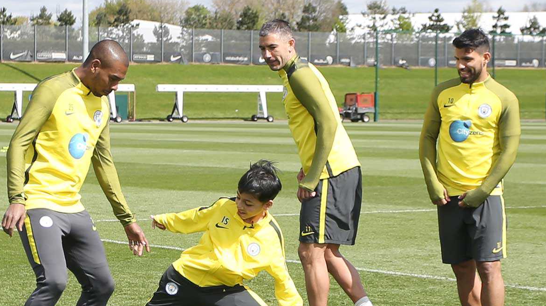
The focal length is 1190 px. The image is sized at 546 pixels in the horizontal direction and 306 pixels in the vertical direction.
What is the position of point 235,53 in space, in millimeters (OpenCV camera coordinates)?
(-2319, -6154, 73743)

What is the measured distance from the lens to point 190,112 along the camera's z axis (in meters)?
61.6

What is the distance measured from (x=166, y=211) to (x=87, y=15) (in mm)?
31745

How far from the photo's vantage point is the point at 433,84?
72019mm

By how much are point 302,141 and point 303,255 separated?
678 mm

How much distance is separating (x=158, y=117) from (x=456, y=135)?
173 feet

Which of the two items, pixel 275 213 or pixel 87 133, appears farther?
pixel 275 213

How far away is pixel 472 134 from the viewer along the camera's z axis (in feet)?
23.5

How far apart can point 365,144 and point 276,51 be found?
86.2 feet

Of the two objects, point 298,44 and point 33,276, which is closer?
point 33,276

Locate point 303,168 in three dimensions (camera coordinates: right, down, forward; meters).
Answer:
(0.18, 0.10, 7.24)

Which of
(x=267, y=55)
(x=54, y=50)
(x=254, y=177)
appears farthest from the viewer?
(x=54, y=50)

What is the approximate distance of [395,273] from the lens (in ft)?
32.7

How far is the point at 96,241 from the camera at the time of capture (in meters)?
5.78

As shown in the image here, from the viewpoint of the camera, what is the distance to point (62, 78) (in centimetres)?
574

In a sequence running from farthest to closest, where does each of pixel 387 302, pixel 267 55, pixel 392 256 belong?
pixel 392 256, pixel 387 302, pixel 267 55

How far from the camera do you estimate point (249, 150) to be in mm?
29160

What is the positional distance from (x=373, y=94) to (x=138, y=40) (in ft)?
65.4

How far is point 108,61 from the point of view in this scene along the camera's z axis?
555 cm

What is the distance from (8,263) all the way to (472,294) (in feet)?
15.0

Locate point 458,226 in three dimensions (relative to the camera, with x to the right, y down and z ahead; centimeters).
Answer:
(111, 44, 713)

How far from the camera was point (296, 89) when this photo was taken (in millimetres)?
6852

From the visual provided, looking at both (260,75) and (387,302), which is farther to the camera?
(260,75)
